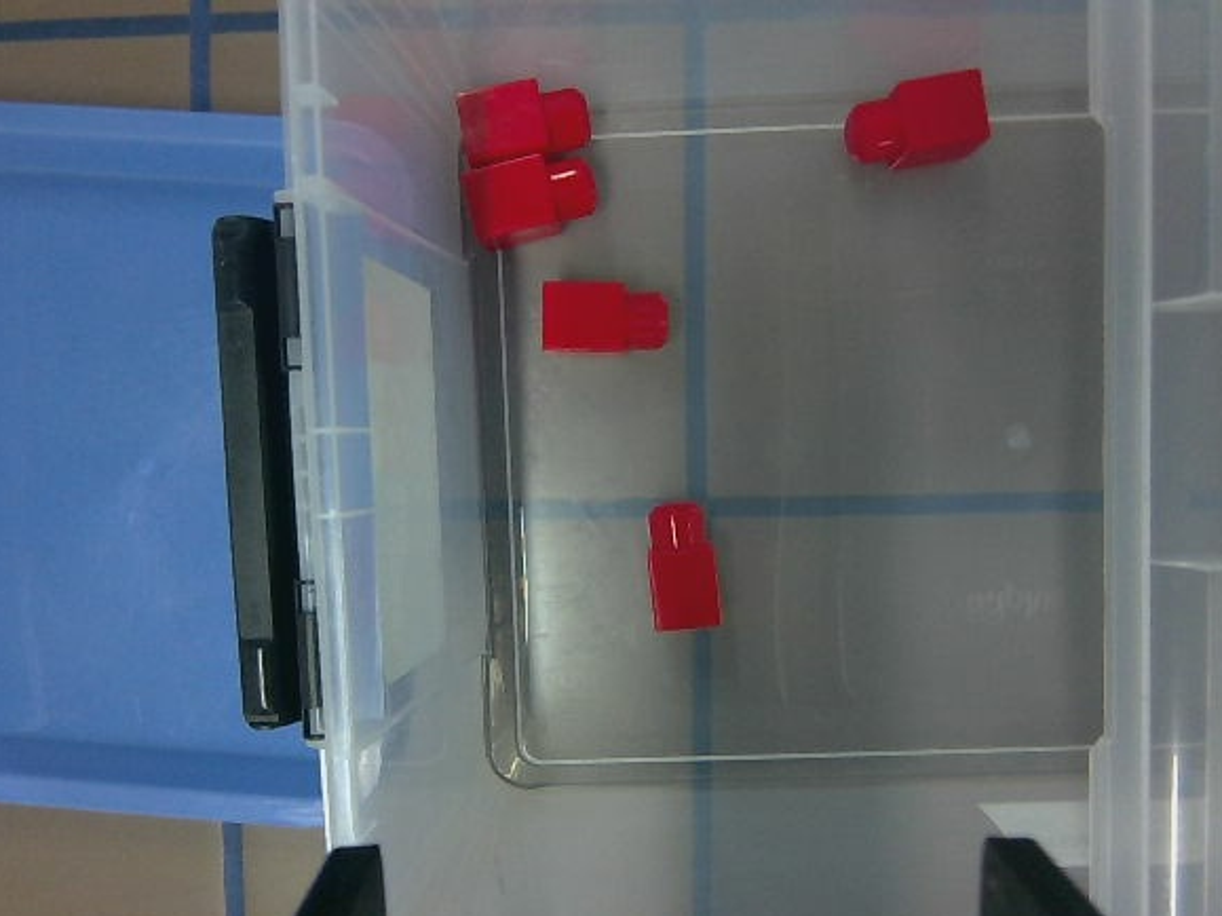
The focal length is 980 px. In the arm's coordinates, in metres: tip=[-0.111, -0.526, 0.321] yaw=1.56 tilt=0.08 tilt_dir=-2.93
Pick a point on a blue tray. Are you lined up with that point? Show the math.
Blue tray: pixel (77, 592)
Going straight down, the gripper lands at: (644, 604)
Offset right in the picture: about -0.283 m
Offset up in the picture: about 0.012 m
Picture right, in the arm's axes = (cos(yaw), sin(yaw)) = (cos(1.56), sin(1.56)) = (0.011, 1.000)
Picture up, in the arm's axes = (-sin(yaw), cos(yaw)) = (-1.000, 0.011)
Move = offset right * picture right + offset up * picture up = -0.283 * (0.011, 1.000) + 0.012 * (-1.000, 0.011) = (-0.015, -0.283) m
New position = tip + move = (-0.111, -0.526) + (-0.015, -0.283) = (-0.126, -0.809) m
Distance to move = sqrt((-0.015)^2 + (-0.283)^2) = 0.283 m
Lined up (within 0.02 m)? 0.283 >= 0.02, so no
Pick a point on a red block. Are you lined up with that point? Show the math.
Red block: pixel (929, 121)
Going straight down, the gripper lands at: (644, 604)
Offset right in the picture: about 0.129 m
Offset up in the picture: about 0.214 m
Picture right, in the arm's axes = (cos(yaw), sin(yaw)) = (cos(1.56), sin(1.56)) = (0.011, 1.000)
Picture up, in the arm's axes = (-sin(yaw), cos(yaw)) = (-1.000, 0.011)
Move = offset right * picture right + offset up * picture up = 0.129 * (0.011, 1.000) + 0.214 * (-1.000, 0.011) = (-0.213, 0.131) m
New position = tip + move = (-0.111, -0.526) + (-0.213, 0.131) = (-0.324, -0.395) m
Distance to move = sqrt((-0.213)^2 + 0.131^2) = 0.250 m
Lined up (within 0.02 m)? 0.250 >= 0.02, so no
